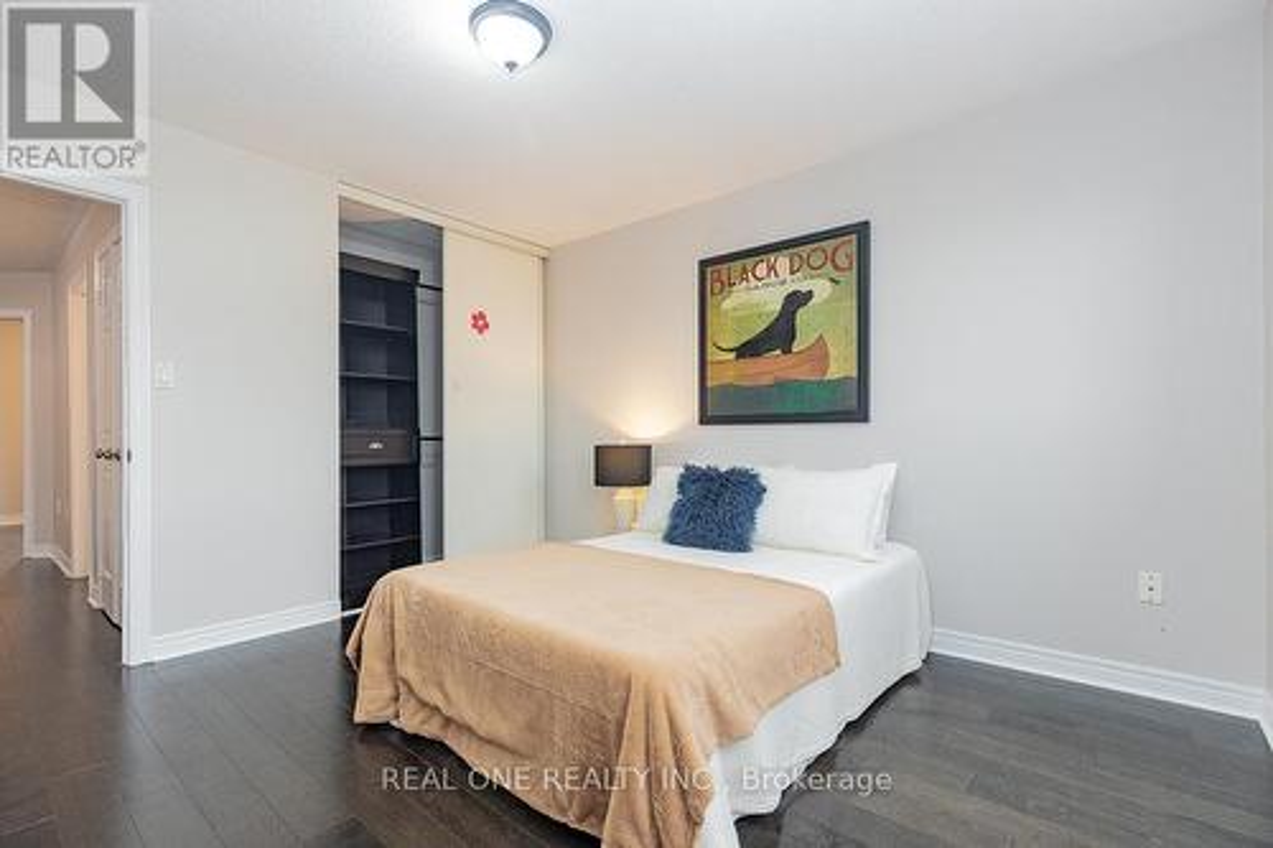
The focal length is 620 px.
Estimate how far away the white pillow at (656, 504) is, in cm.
325.0
